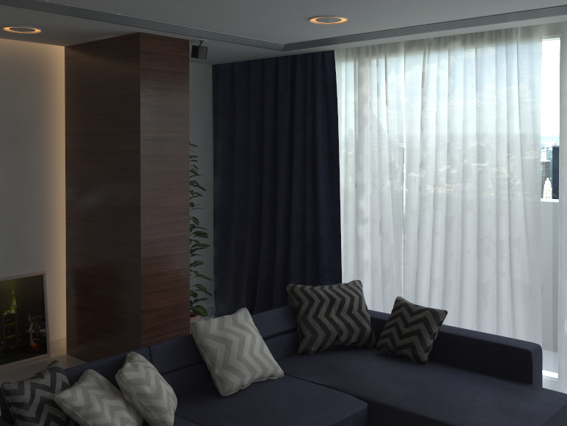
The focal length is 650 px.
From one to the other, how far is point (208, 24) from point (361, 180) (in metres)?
1.92

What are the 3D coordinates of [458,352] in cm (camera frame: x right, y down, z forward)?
(114, 90, 428)

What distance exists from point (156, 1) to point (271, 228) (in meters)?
2.93

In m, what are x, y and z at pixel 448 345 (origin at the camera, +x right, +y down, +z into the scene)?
(1.09, 0.87, 4.33)

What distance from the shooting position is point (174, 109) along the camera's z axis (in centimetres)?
489

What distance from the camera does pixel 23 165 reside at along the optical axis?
17.3 ft

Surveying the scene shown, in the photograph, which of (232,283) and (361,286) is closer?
(361,286)

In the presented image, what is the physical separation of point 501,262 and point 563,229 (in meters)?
0.50

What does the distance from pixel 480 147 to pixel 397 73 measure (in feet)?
3.12

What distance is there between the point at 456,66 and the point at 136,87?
94.1 inches

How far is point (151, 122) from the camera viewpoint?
475 centimetres

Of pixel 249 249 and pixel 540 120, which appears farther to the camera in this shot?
pixel 249 249

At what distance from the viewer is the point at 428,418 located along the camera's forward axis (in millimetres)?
3504

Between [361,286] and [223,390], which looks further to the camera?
[361,286]

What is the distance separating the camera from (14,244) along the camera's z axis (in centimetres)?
527

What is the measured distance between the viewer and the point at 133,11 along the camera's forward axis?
390 centimetres

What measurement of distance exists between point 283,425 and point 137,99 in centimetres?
252

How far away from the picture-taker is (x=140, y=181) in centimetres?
472

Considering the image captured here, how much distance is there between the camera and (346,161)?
555cm

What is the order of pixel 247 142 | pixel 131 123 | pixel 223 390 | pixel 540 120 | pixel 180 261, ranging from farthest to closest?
1. pixel 247 142
2. pixel 180 261
3. pixel 131 123
4. pixel 540 120
5. pixel 223 390

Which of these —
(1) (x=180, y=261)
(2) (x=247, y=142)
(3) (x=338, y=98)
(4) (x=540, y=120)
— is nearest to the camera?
(4) (x=540, y=120)

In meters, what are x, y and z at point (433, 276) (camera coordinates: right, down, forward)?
(1.17, 0.49, 5.09)

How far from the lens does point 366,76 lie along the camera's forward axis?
5395 millimetres
